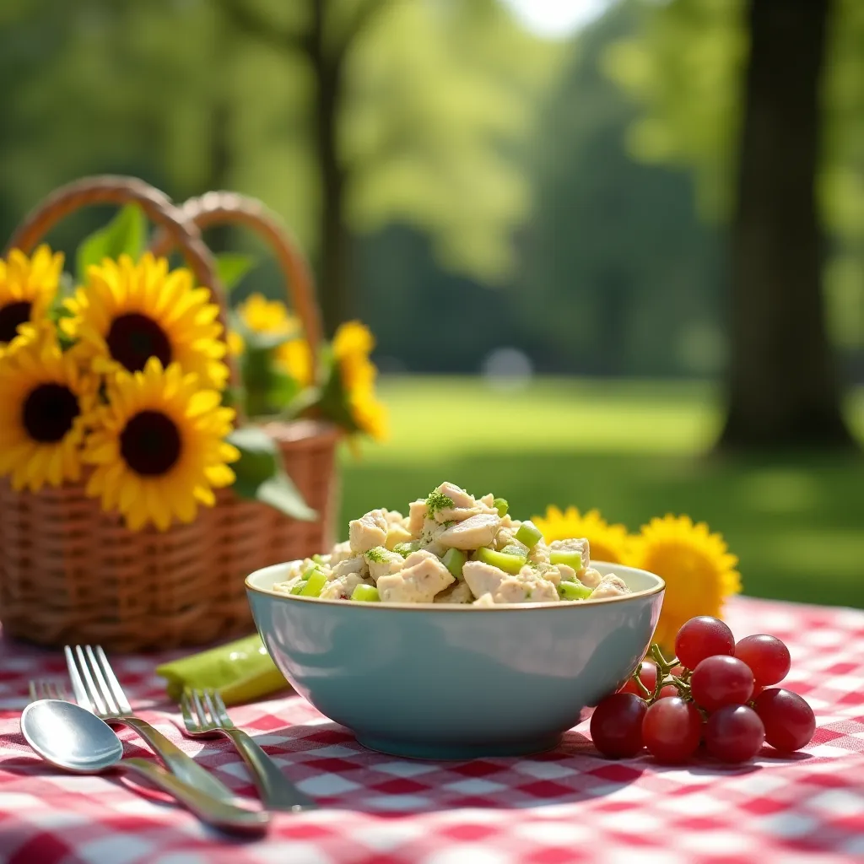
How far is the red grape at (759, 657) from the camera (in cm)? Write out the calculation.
Opposite edges: (734, 656), (790, 656)
Actual size ≈ 2.1 cm
Size in the image = 790 - 734 = 56 px
Focal length ≈ 1930 px
Depth = focal length * actual size / size in the image = 1930 * 2.1 / 56 = 72.4 cm
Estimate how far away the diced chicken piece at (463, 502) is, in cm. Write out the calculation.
Opposite edges: (429, 507), (493, 502)
Actual size ≈ 2.4 cm
Size in the image = sqrt((493 - 429)^2 + (507 - 502)^2) = 64 px
Depth = focal length * actual size / size in the image = 1930 * 2.4 / 64 = 72.4 cm
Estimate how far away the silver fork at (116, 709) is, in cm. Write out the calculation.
Opposite edges: (80, 645), (222, 801)
Actual size ≈ 8.2 cm
Size in the image = sqrt((222 - 80)^2 + (801 - 645)^2) = 211 px
Depth = focal length * actual size / size in the image = 1930 * 8.2 / 211 = 75.0 cm
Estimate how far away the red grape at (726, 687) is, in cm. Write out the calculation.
Opposite edges: (690, 683), (753, 683)
Actual size ≈ 2.3 cm
Size in the image = 753 - 690 = 63 px
Depth = focal length * actual size / size in the image = 1930 * 2.3 / 63 = 70.5 cm
